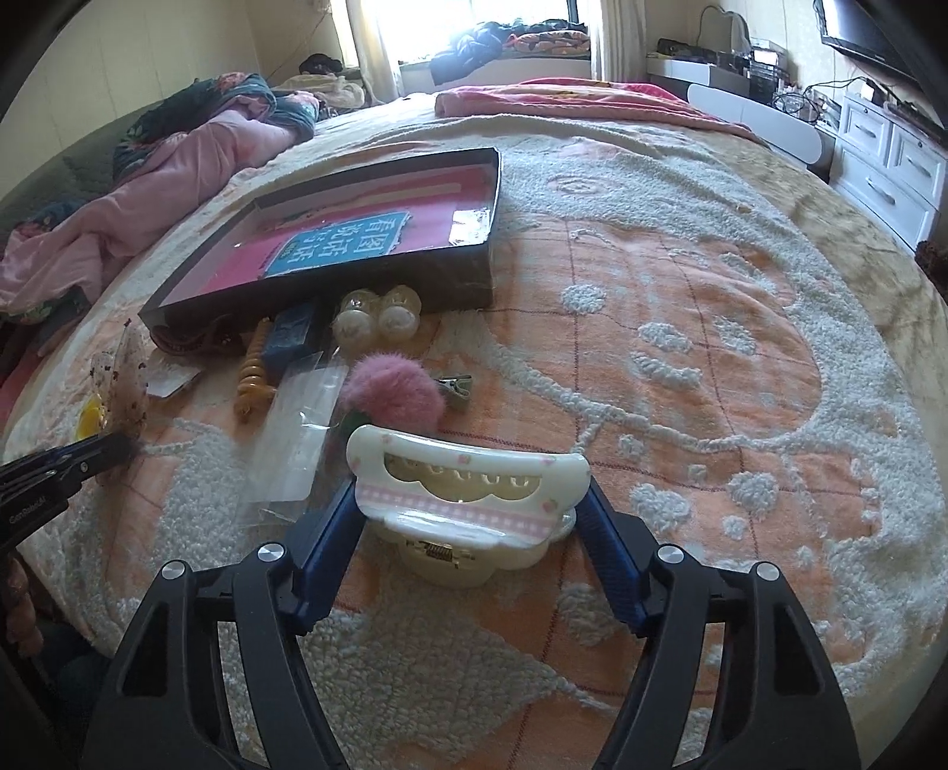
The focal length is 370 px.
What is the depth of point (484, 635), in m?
0.093
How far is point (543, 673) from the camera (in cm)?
8.3
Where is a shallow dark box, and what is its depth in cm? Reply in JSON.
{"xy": [449, 276], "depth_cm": 18.2}
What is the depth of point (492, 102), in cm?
56.9
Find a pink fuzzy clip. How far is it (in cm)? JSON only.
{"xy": [386, 386], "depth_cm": 12.8}
